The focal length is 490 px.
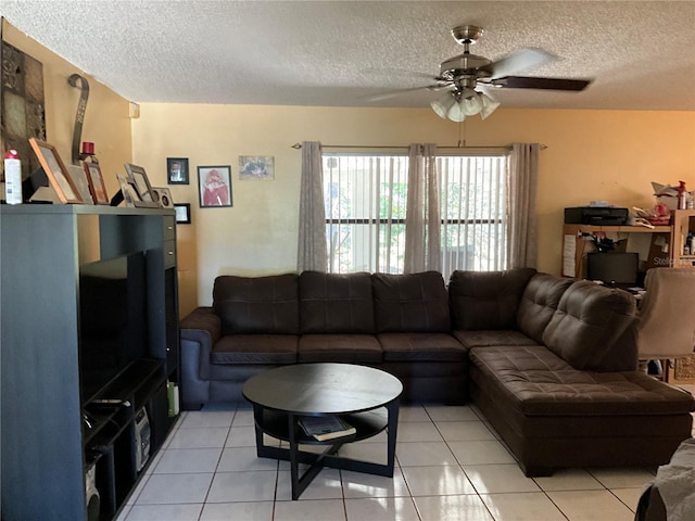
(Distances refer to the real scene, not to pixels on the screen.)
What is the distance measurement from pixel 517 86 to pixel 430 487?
2159 millimetres

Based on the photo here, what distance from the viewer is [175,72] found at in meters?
3.18

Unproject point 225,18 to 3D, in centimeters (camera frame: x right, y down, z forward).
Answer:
(-57, -114, 232)

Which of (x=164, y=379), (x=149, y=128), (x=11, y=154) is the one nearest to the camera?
(x=11, y=154)

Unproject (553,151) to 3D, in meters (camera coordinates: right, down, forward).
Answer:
(1.86, -0.98, 4.45)

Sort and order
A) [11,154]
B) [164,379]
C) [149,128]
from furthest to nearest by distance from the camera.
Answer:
[149,128] → [164,379] → [11,154]

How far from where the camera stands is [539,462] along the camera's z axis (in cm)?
261

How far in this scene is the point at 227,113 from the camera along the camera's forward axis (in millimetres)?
4184

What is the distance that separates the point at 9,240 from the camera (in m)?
1.89

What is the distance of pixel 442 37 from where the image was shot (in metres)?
2.57

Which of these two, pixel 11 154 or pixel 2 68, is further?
pixel 2 68

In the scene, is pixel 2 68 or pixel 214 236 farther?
pixel 214 236

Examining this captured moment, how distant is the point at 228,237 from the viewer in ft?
14.1

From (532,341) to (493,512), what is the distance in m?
1.63

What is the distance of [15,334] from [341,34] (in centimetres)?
201

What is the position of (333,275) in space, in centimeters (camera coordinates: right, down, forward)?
(-11, 12, 416)

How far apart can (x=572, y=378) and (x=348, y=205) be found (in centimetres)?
227

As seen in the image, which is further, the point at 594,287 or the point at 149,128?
the point at 149,128

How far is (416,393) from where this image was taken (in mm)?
3562

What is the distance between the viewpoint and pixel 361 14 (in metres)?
2.29

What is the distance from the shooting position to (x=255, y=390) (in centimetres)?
266

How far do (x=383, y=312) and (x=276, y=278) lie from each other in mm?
934

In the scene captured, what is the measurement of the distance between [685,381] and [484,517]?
2.80 meters
